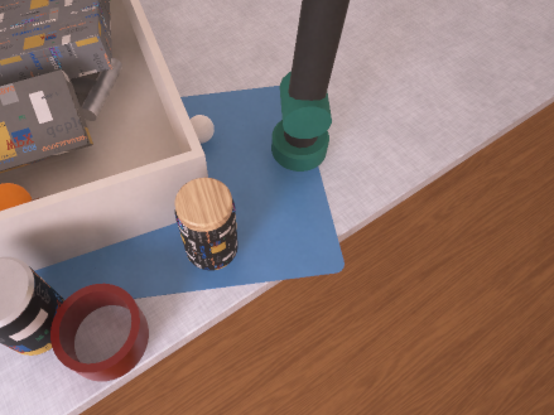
[INFO] farther item, the spot at pixel 370,233 vs the box at 14,125: spot at pixel 370,233
[INFO] depth to the can at 9,305 (millimetres): 406
[INFO] camera range to the jar at 207,222 (millimetres): 454
[INFO] the spot at pixel 249,15 camera distance (millimetres): 798
[INFO] which farther the spot at pixel 92,86 or the spot at pixel 19,93: spot at pixel 92,86
[INFO] the spot at pixel 192,218 depth (millimetres): 455
